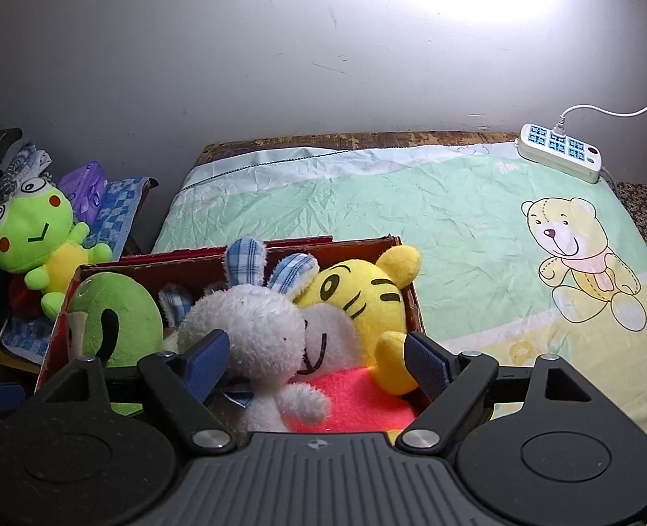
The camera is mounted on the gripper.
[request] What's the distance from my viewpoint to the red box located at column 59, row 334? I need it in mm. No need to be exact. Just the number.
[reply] 242
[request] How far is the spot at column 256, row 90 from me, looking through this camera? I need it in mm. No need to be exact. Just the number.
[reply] 595
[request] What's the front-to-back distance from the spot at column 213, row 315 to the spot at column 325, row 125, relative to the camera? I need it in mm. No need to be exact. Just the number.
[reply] 458
